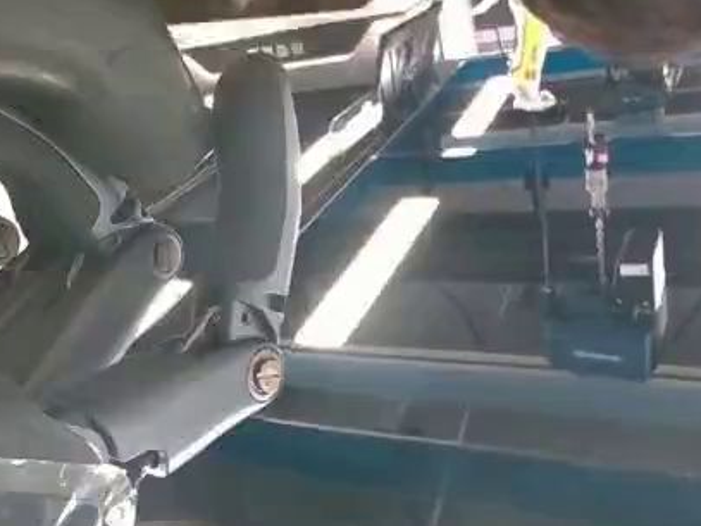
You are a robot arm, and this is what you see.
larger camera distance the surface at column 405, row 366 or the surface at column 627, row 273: the surface at column 405, row 366
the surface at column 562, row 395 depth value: 2.26m
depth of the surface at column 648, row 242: 1.96m
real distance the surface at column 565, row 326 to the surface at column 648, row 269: 0.24m
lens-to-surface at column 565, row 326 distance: 2.03m
